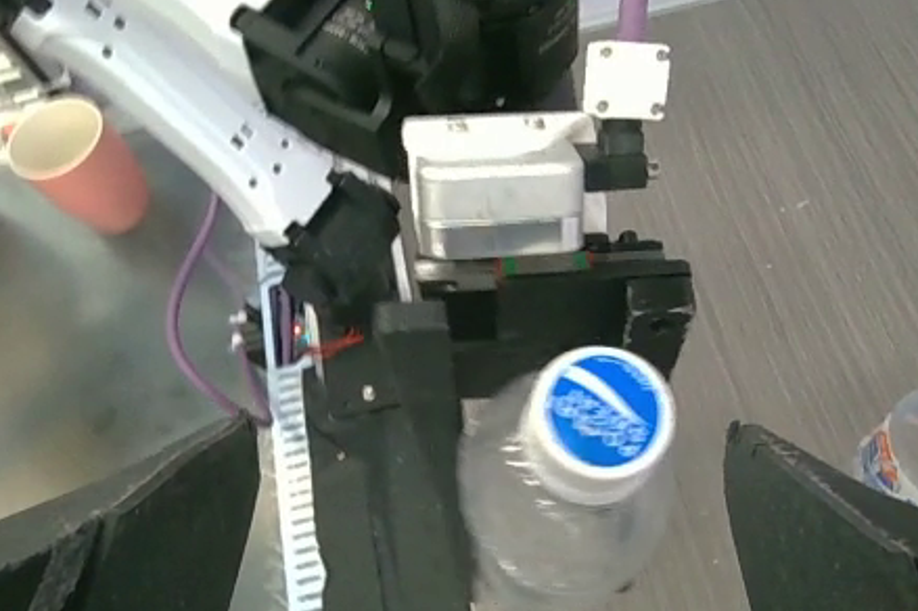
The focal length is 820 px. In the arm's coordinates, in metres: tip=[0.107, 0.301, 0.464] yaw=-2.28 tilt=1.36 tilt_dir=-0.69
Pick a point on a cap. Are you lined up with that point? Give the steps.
Cap: at (597, 430)
Spot straight below the gripper: (522, 535)
Offset right in the picture ≈ 0.020 m
Offset up in the picture ≈ 0.008 m
Picture right, in the arm's axes = (cos(yaw), sin(yaw)) = (cos(-2.28), sin(-2.28)) = (-0.651, -0.759)
Picture up, in the arm's axes = (-sin(yaw), cos(yaw)) = (0.759, -0.651)
Move = offset right × picture right + offset up × picture up = 0.020 × (-0.651, -0.759) + 0.008 × (0.759, -0.651) = (-0.007, -0.020) m
New position = tip + move = (0.107, 0.301) + (-0.007, -0.020) = (0.100, 0.281) m
Distance to move = √((-0.007)² + (-0.020)²) = 0.021 m
Lined up (within 0.02 m)? 0.021 ≥ 0.02, so no
